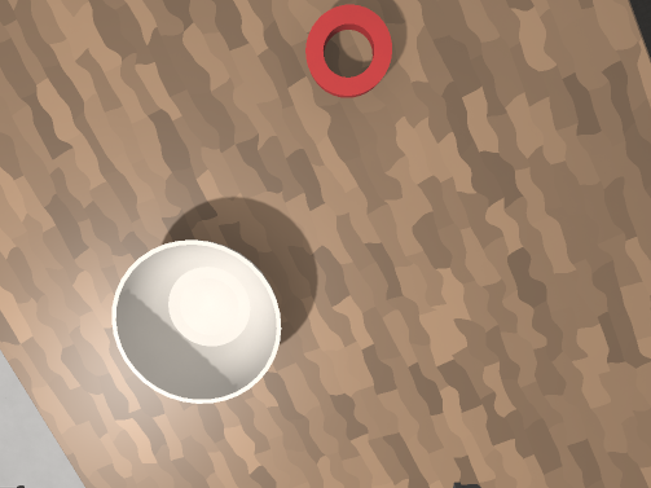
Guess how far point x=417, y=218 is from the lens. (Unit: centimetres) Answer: Approximately 37.8 centimetres.
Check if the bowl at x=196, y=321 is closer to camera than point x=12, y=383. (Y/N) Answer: Y
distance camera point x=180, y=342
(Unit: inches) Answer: About 15.4 inches from the camera.
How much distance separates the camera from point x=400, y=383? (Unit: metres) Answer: Somewhere near 0.402 metres.
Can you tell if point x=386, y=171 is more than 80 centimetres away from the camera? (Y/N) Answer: N
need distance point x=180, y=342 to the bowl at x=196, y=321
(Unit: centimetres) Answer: roughly 1.9 centimetres
